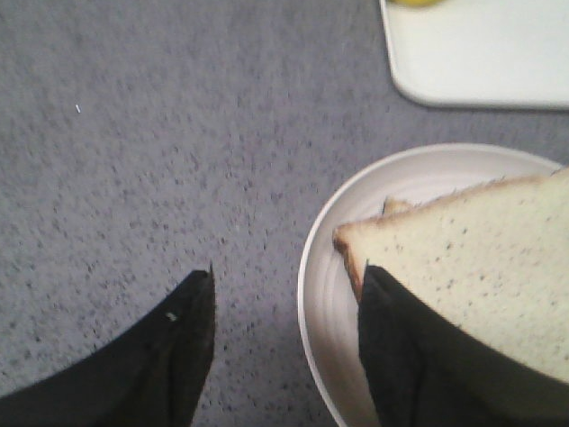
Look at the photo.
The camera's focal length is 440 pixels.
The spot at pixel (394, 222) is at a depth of 8.5 inches.
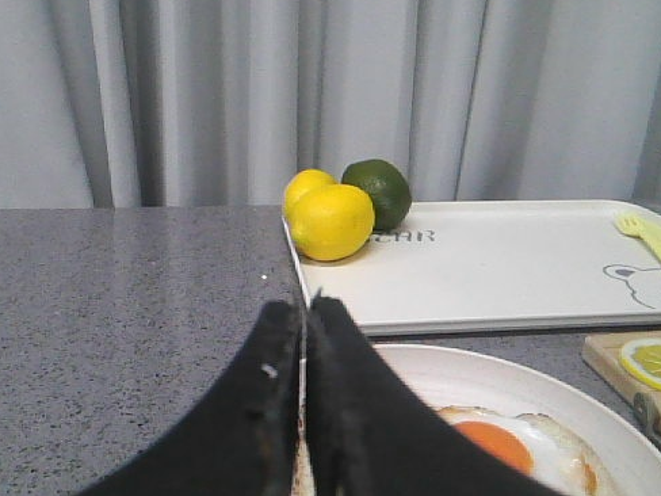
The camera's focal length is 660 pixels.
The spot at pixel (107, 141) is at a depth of 27.8 inches.
